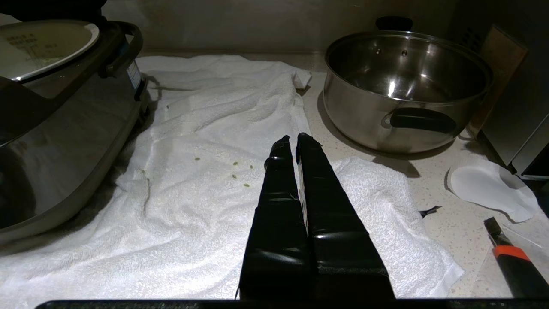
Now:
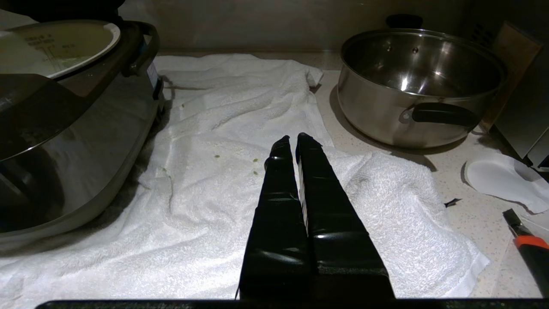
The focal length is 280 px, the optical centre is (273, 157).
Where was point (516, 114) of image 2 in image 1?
[502, 120]
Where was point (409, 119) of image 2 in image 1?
[390, 124]
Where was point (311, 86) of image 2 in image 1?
[299, 89]
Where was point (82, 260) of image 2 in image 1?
[51, 263]
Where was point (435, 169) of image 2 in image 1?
[418, 175]
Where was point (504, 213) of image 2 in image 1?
[485, 221]
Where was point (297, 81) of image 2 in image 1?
[283, 83]
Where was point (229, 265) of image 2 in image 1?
[199, 270]
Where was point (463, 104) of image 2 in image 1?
[444, 110]
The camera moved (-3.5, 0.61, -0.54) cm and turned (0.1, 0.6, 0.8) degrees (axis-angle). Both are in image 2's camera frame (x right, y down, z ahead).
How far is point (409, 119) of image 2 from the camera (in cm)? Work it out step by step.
In image 1: (390, 124)
Lens distortion: small
Without the rotation = (390, 124) rotated by (-0.1, -0.6, -0.8) degrees = (386, 123)
Parallax in x = 386 - 409 = -23 px
Pixels from centre = 386 - 273 = 113 px
Depth = (focal length * move right - pixels from centre * move ahead) / parallax = (280 * (-3.5) - 113 * (-0.54)) / (-23) = (-980 - (-61.02)) / (-23) = -918.98 / (-23) = 40.0 cm
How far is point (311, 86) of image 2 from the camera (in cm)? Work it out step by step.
In image 1: (299, 89)
Lens distortion: small
Without the rotation = (299, 89) rotated by (-0.1, -0.6, -0.8) degrees = (295, 89)
Parallax in x = 295 - 311 = -16 px
Pixels from centre = 295 - 273 = 22 px
Depth = (focal length * move right - pixels from centre * move ahead) / parallax = (280 * (-3.5) - 22 * (-0.54)) / (-16) = (-980 - (-11.88)) / (-16) = -968.12 / (-16) = 60.5 cm
